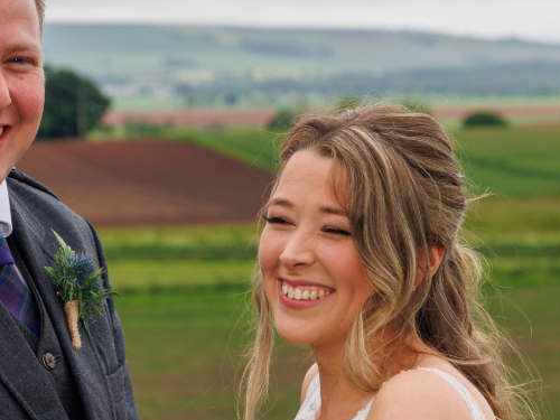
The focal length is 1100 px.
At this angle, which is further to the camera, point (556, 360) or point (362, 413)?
point (556, 360)

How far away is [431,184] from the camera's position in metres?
2.82

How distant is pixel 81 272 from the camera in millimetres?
2854

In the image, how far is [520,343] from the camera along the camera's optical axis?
84.3 ft

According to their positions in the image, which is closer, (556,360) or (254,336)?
(254,336)

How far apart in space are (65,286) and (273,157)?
2.69 feet

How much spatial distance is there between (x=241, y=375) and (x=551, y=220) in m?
47.3

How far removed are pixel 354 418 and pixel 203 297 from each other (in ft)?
89.4

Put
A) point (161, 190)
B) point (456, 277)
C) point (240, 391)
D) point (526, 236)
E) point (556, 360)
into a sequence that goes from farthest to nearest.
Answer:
point (161, 190) > point (526, 236) > point (556, 360) > point (240, 391) > point (456, 277)

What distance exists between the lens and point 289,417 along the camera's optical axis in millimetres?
17211

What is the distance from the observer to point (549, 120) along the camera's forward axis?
79829 millimetres

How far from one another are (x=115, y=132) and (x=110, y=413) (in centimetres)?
7610

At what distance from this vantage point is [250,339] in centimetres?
362

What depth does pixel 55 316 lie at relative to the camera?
2.77 meters

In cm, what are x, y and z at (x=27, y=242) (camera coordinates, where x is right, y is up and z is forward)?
(-67, -9, 286)

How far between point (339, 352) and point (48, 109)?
254ft

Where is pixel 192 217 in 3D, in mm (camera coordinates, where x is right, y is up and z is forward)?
(-4200, -372, 52286)

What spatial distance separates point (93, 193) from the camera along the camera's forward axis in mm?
57170

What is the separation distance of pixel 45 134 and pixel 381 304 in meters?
77.4

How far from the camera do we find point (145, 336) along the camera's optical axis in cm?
2422

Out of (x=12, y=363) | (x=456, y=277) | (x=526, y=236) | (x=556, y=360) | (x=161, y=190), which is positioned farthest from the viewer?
(x=161, y=190)

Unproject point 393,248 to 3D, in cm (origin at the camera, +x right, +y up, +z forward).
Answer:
(28, -10, 277)

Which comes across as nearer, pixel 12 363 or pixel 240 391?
pixel 12 363
